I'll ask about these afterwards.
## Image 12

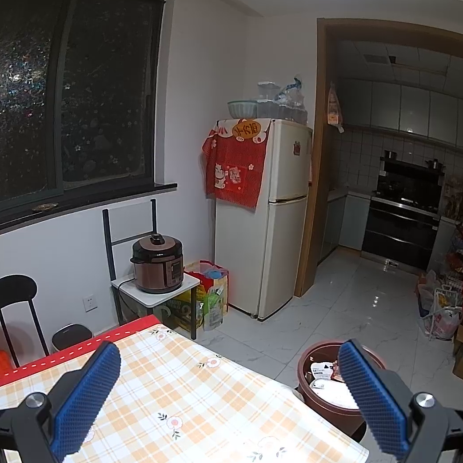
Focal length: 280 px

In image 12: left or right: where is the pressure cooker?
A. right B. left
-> B
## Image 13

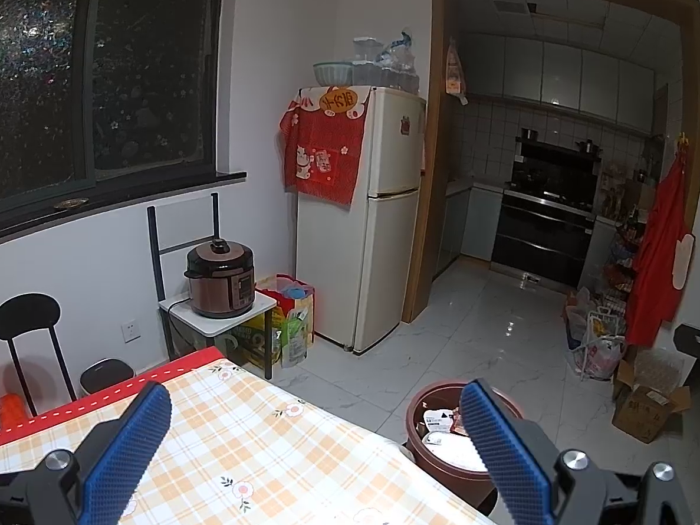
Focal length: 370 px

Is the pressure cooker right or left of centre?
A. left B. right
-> A
